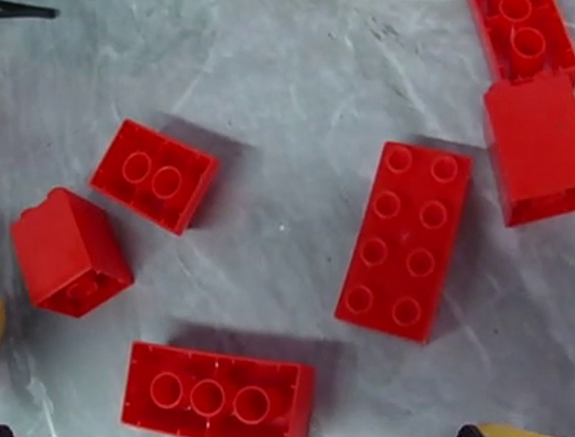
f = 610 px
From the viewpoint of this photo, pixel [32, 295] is 8.7 inches away.
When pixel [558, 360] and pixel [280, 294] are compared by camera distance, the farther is pixel [280, 294].
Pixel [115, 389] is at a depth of 9.2 inches.
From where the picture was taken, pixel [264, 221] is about 9.2 inches away.
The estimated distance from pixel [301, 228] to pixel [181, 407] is 3.1 inches.
